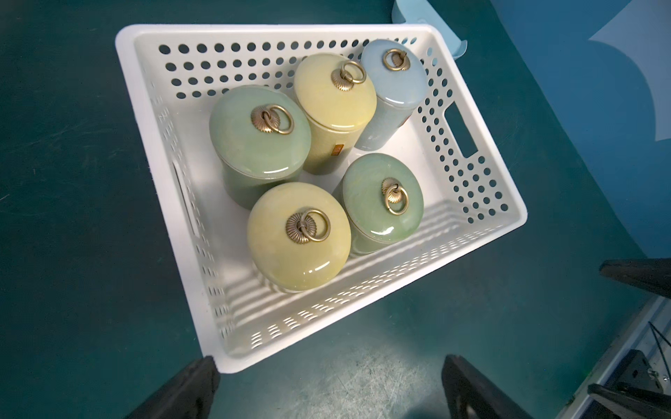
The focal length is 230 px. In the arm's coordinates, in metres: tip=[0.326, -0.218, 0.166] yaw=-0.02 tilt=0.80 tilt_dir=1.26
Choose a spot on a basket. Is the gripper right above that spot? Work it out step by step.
Basket: at (326, 312)
Spot straight below the gripper: (299, 336)
Offset right in the image ≈ 0.023 m
Offset up in the image ≈ 0.014 m
Image right, in the arm's axes = (cos(yaw), sin(yaw)) = (cos(-0.02), sin(-0.02)) = (1.000, -0.020)
Image up, in the arm's axes = (-sin(yaw), cos(yaw)) = (0.020, 1.000)
Move = offset right × image right + offset up × image up = 0.023 × (1.000, -0.020) + 0.014 × (0.020, 1.000) = (0.023, 0.014) m
New position = tip + move = (0.326, -0.218) + (0.023, 0.014) = (0.349, -0.204) m
Distance to move = √(0.023² + 0.014²) = 0.027 m
Lined up (within 0.02 m)? 0.027 ≥ 0.02, so no
